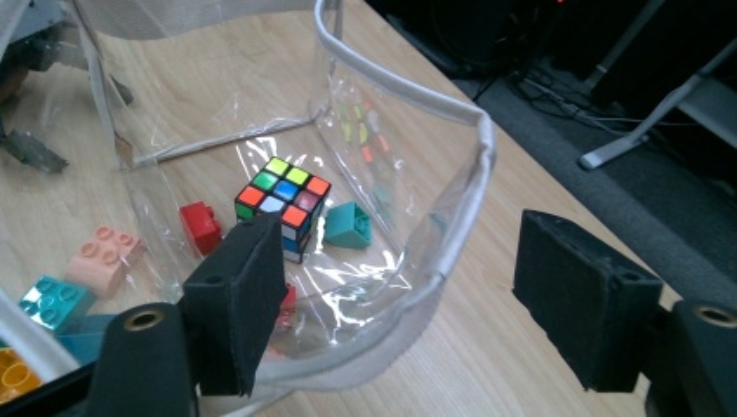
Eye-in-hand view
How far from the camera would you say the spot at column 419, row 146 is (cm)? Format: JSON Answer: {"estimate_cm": 45.1}
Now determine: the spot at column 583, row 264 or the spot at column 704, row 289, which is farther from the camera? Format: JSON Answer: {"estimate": "spot at column 704, row 289"}
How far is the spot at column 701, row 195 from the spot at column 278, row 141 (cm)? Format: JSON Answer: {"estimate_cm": 197.3}
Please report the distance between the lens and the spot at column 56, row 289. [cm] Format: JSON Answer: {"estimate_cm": 25.4}
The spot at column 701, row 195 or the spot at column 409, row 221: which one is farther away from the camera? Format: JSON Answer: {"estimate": "spot at column 701, row 195"}
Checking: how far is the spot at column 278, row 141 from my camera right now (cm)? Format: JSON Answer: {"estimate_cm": 40.1}
